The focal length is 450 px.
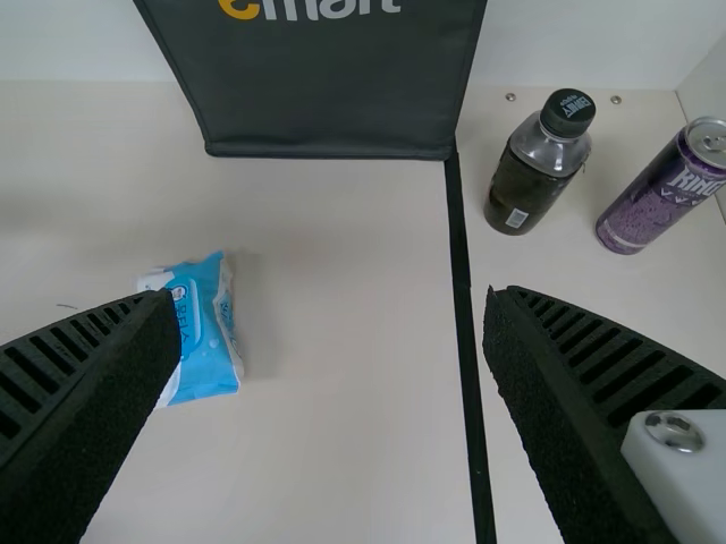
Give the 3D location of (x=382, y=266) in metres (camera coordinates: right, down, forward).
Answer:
(0.020, -0.005, 0.481)

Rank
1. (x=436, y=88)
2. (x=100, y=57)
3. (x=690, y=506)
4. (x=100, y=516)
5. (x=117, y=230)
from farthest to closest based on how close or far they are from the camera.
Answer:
1. (x=100, y=57)
2. (x=117, y=230)
3. (x=436, y=88)
4. (x=100, y=516)
5. (x=690, y=506)

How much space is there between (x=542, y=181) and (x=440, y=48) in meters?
0.16

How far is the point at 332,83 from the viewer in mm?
449

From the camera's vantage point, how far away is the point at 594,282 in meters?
0.48

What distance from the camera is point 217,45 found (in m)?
0.41

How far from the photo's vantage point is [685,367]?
0.247ft

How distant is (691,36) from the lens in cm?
53.5

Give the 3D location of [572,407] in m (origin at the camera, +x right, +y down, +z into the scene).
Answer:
(0.034, 0.022, 0.072)

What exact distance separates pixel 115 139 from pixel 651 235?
62.3cm

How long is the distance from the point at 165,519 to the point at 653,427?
42.3 centimetres

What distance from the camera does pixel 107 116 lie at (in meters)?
0.56

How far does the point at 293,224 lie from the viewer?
1.642 ft

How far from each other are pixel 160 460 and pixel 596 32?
66.4cm

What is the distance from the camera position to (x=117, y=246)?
48.5cm

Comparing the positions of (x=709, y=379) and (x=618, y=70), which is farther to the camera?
(x=618, y=70)

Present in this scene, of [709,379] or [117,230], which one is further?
[117,230]

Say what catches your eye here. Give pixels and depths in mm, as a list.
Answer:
- pack (205, 341): 393 mm
